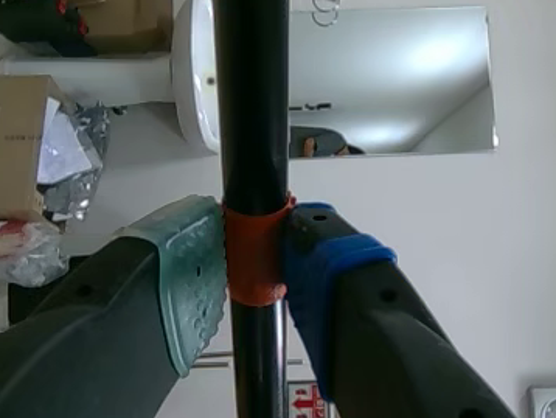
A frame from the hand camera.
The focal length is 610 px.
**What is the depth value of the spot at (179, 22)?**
203.0 cm

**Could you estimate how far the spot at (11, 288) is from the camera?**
206.9 cm

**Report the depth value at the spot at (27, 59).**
211.9 cm

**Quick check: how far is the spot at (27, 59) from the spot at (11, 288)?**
77.8 cm

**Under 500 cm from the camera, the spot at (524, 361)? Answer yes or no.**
Yes

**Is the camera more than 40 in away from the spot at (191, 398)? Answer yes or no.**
Yes

